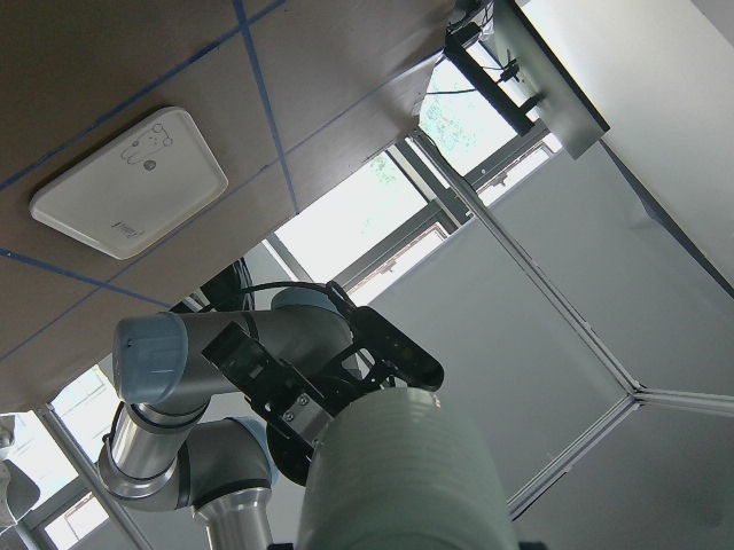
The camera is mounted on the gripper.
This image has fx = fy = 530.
**From the camera's point of view, which is nearer: the surface at (x=48, y=389) or the surface at (x=190, y=378)? Tell me briefly.**
Closer: the surface at (x=190, y=378)

**What's the z-distance of the surface at (x=395, y=81) from the camera in millimetres? Tell me briefly.**
That's 1069 millimeters.

**Are the camera and the surface at (x=312, y=110) separated by more than 2000 millimeters?**
No

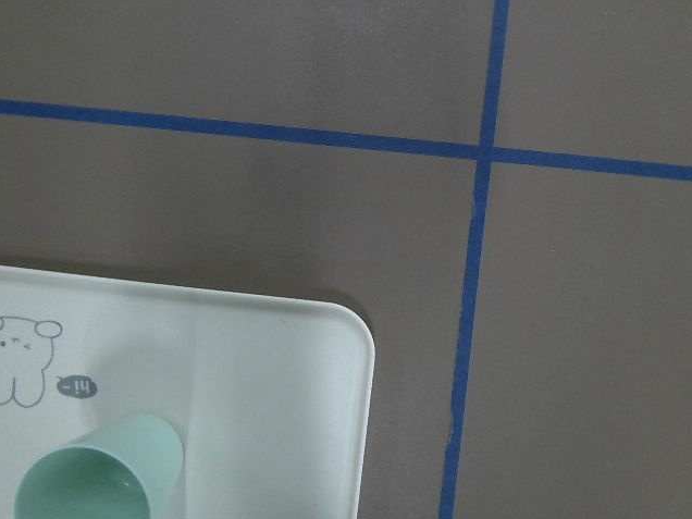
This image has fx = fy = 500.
**From the camera's point of view, which is nearer: the surface at (x=557, y=432) or the surface at (x=44, y=498)? Tell me briefly.**
Closer: the surface at (x=44, y=498)

**What's the z-distance of the surface at (x=323, y=396) from the camera in millimetres? Tell me briefly.**
That's 350 millimeters.

**Are the camera and the surface at (x=392, y=326) separated by more than 720 millimeters?**
No

